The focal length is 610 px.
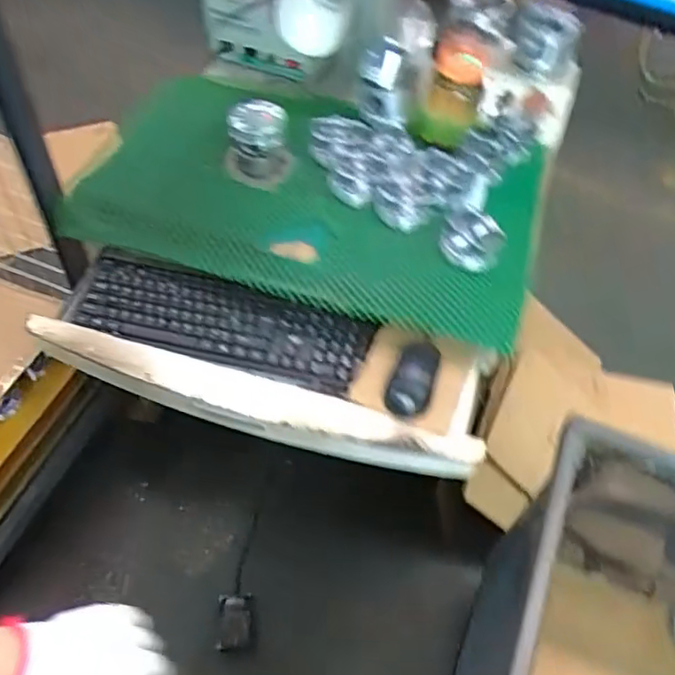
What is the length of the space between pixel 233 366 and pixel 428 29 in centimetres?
82.5

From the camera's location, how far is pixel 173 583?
125.4 centimetres

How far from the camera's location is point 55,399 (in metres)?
1.204

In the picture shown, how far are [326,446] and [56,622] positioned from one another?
0.386 metres

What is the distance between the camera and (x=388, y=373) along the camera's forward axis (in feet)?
2.626

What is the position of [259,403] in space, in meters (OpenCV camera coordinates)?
(-0.098, 0.084, 0.776)

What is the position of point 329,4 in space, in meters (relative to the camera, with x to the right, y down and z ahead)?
(-0.013, -0.567, 1.041)

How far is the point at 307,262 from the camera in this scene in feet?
2.738

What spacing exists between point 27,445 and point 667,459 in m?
1.093

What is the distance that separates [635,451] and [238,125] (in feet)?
2.262

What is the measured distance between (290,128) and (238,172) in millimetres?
101

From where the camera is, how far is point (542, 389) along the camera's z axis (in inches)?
60.36

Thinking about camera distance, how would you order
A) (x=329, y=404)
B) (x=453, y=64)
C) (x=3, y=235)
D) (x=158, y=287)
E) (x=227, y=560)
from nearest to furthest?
1. (x=329, y=404)
2. (x=158, y=287)
3. (x=453, y=64)
4. (x=3, y=235)
5. (x=227, y=560)

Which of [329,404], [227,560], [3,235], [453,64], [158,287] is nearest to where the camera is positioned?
[329,404]

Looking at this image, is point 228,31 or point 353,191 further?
point 228,31

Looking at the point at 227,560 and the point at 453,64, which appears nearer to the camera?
the point at 453,64

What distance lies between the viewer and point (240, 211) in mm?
906

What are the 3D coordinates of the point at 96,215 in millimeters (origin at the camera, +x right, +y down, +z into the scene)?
(-357, -181, 906)

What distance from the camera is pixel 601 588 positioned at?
1.050 m

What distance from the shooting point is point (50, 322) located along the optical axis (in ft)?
2.680

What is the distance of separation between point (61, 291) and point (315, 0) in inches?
27.85

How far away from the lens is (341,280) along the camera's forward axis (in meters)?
0.843

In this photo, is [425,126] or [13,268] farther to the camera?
[13,268]
